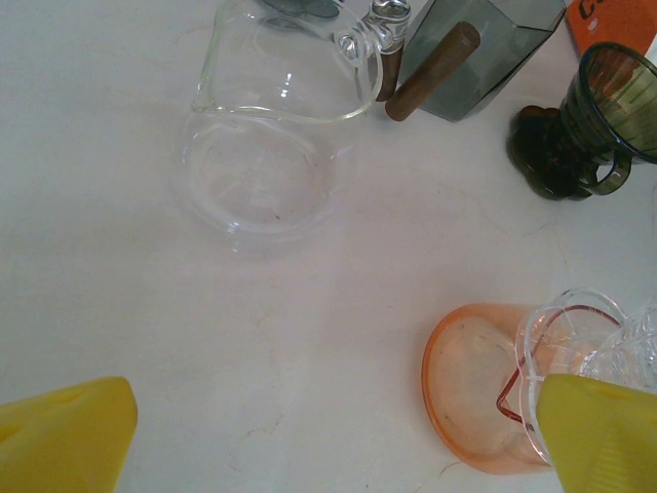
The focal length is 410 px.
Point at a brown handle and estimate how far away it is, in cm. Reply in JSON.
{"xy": [459, 43], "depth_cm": 23.9}
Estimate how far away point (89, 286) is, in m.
0.213
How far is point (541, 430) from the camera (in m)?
0.094
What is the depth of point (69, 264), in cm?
21.3
